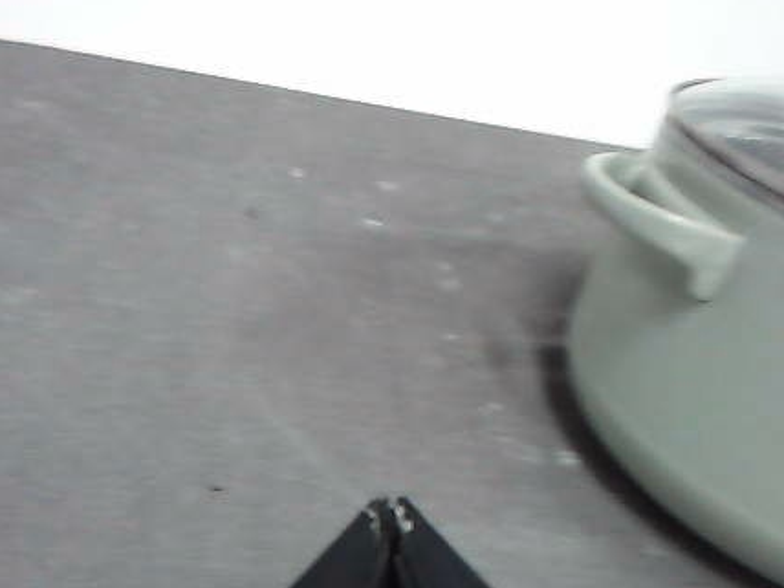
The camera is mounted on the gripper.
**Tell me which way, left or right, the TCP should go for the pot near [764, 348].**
Right, judging by the image.

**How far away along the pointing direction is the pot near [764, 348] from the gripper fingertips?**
The pot near [764, 348]: 144 millimeters.

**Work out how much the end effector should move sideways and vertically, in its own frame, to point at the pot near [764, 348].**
Go 124 millimeters right and 22 millimeters down.

